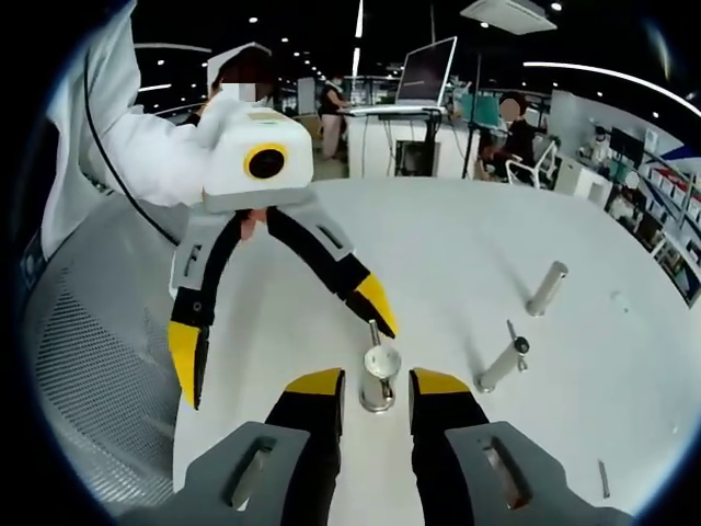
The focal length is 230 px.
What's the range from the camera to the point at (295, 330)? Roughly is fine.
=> Looks like 20 cm.
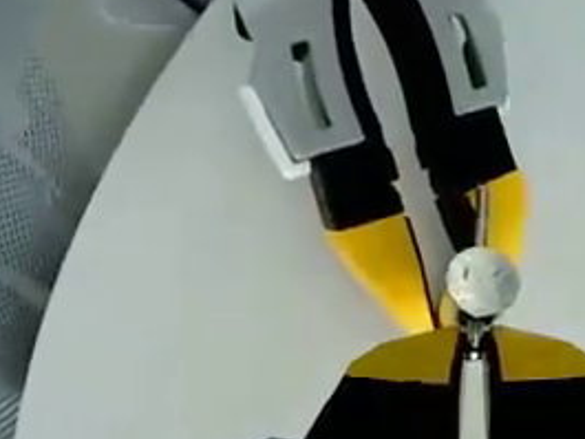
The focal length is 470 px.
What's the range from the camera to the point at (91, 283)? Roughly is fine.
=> Looks like 20 cm.
